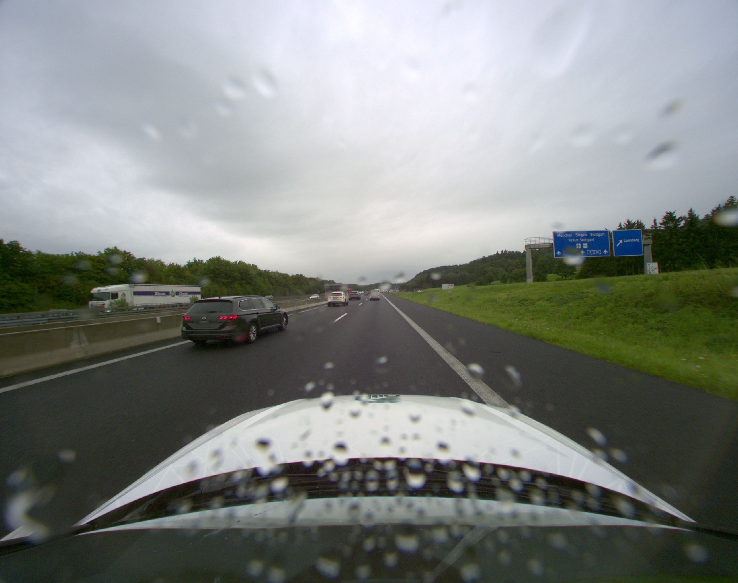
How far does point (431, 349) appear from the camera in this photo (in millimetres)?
7220

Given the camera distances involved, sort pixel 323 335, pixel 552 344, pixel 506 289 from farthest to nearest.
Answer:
pixel 506 289
pixel 323 335
pixel 552 344

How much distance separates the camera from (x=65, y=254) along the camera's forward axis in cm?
5501

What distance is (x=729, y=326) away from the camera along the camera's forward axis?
6.83 m

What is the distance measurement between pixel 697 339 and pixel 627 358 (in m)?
3.10

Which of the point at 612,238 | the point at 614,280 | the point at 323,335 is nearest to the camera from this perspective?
the point at 323,335

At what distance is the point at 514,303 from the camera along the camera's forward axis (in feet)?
61.6

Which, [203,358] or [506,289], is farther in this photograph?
[506,289]

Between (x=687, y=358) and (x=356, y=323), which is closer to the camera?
(x=687, y=358)

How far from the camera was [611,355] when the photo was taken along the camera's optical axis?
5993 millimetres

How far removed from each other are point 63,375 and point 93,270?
66.2 meters

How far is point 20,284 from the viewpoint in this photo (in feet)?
133

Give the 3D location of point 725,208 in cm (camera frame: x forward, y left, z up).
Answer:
(6680, -8506, 1944)

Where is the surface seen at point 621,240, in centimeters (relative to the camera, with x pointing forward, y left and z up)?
(4211, -3775, 741)

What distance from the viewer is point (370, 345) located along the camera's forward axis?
784cm

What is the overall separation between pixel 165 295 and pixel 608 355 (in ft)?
164

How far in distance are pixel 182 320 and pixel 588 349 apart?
9876 millimetres

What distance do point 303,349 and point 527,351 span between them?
18.6ft

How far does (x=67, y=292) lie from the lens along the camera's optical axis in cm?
4608

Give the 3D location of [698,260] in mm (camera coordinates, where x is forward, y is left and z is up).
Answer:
(58936, -69290, 6289)

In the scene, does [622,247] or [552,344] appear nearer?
[552,344]

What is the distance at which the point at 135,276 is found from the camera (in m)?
60.2

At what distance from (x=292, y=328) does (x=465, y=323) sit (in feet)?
24.9
